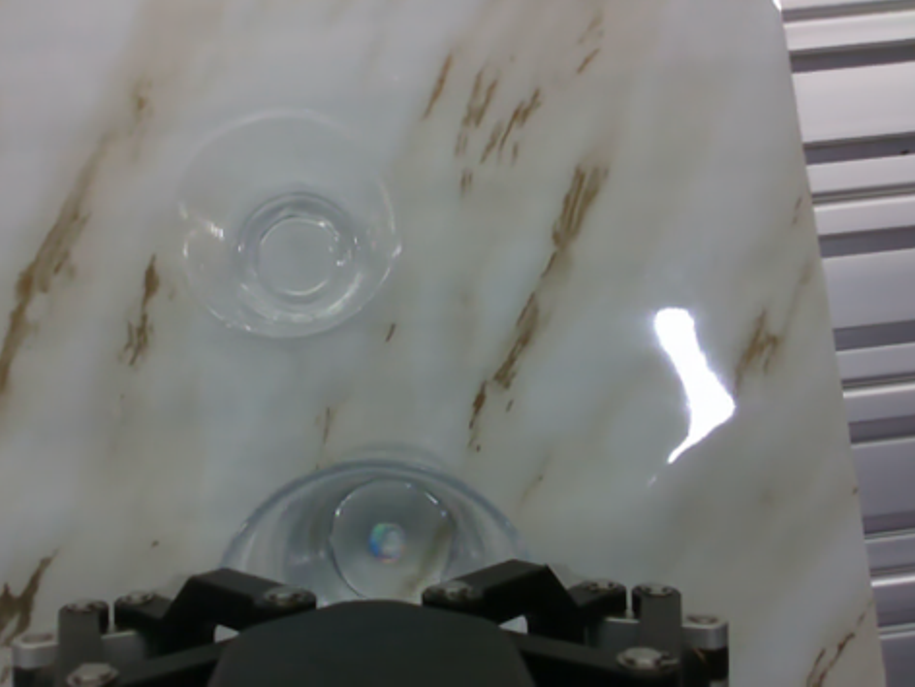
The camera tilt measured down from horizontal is 83 deg.
